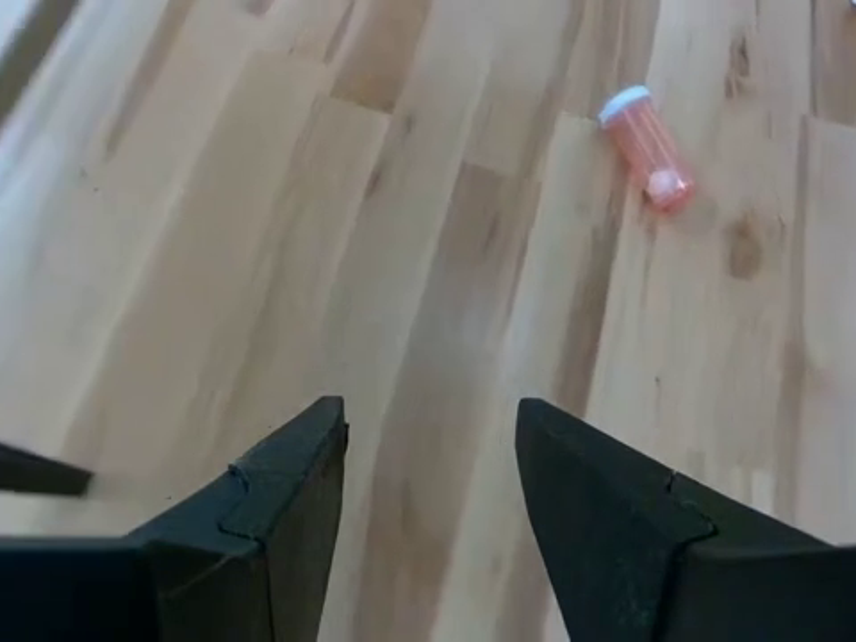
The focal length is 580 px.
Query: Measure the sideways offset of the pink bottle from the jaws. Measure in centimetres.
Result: Right 12.2 centimeters
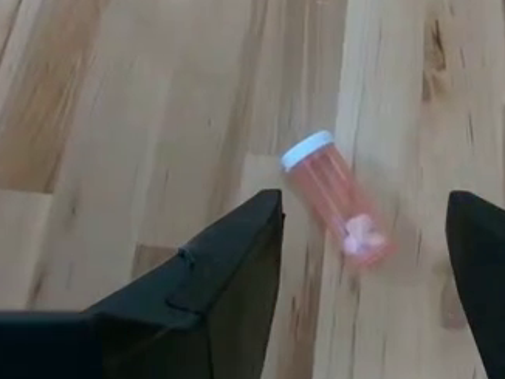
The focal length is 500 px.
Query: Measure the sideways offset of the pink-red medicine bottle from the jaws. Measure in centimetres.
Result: Left 0.8 centimeters
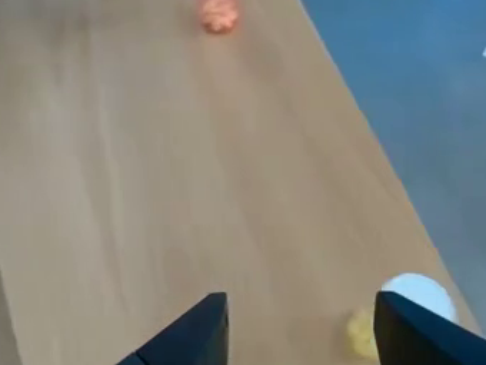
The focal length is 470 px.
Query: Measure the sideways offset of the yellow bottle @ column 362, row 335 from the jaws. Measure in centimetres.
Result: Right 3.3 centimeters
